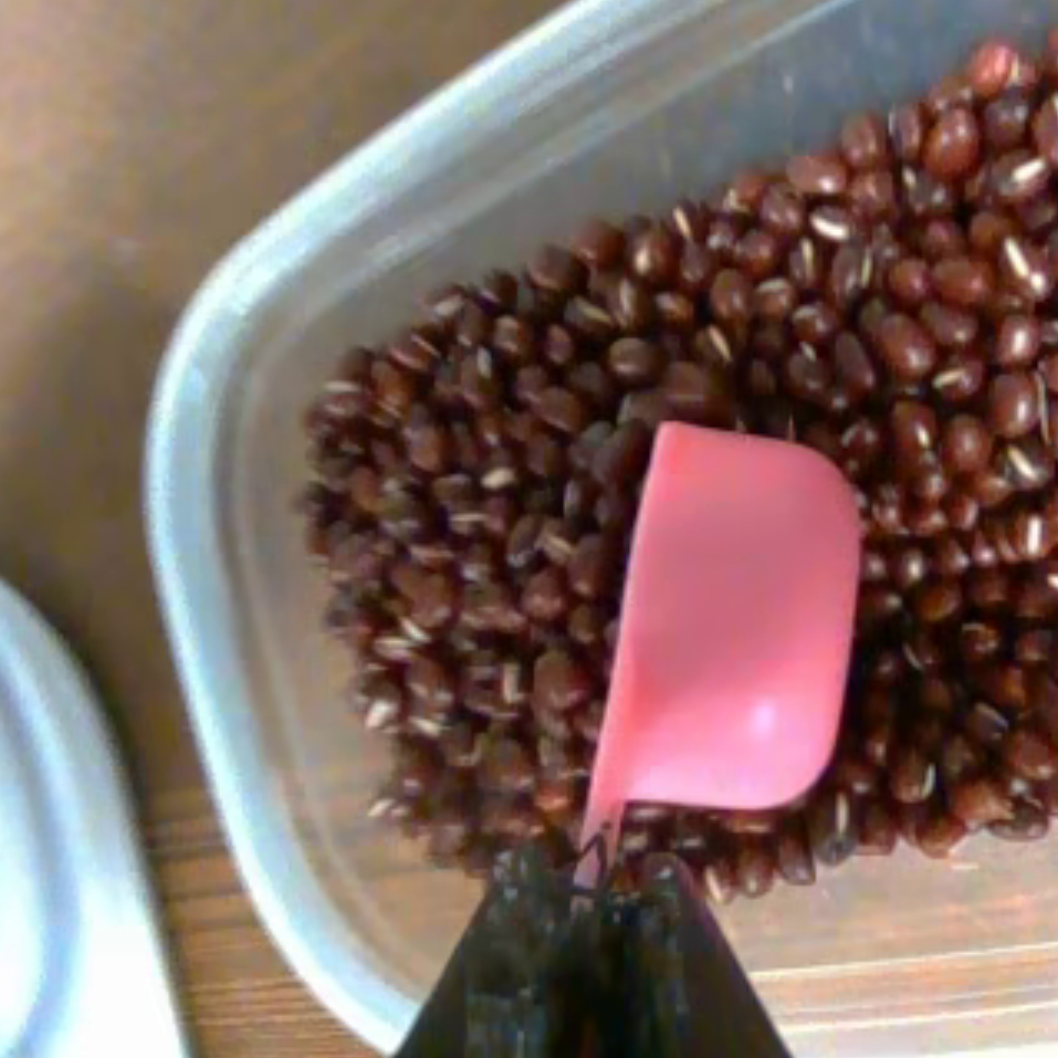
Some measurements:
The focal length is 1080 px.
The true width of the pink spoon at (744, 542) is 2.4 centimeters.
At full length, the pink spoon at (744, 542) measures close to 4.0 centimeters.
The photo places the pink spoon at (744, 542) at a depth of 11.3 centimeters.
